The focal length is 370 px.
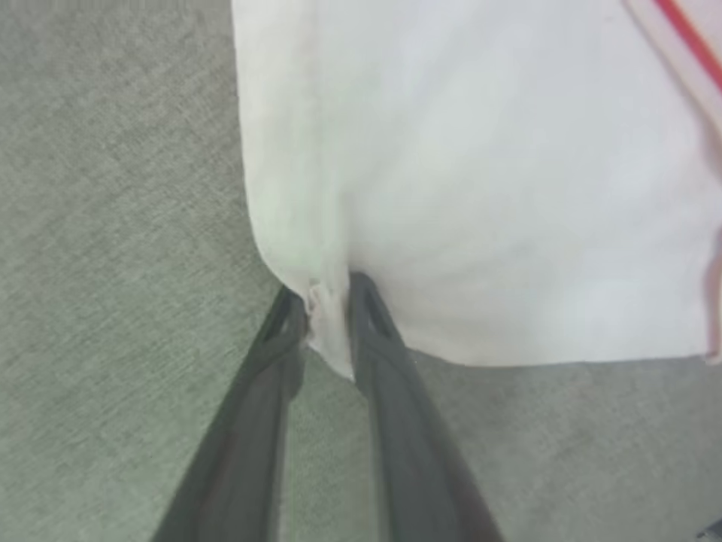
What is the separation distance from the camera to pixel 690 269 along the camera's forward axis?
0.101m

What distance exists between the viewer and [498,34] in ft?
0.270

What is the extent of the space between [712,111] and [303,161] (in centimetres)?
10.3

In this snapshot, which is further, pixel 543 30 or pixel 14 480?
pixel 14 480

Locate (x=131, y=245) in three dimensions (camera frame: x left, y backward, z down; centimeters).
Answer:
(5.8, -8.8, -0.6)

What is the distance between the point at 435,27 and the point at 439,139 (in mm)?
24

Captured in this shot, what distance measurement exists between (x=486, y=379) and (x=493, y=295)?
25mm

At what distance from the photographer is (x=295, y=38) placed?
0.255ft

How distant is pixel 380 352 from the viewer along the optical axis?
7.4cm

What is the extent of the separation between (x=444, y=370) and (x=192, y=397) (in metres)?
0.070

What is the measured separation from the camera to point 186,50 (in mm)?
79

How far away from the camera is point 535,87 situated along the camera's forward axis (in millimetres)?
87

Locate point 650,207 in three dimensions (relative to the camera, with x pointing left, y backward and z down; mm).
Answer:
(-74, -95, -16)

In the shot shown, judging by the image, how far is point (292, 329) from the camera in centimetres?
8.1

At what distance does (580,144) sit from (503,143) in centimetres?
2.0

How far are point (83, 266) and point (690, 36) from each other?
6.36 inches

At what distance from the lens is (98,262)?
89mm

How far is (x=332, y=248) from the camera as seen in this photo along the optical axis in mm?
90

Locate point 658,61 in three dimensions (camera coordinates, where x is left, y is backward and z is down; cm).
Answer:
(-7.3, -8.8, -5.1)
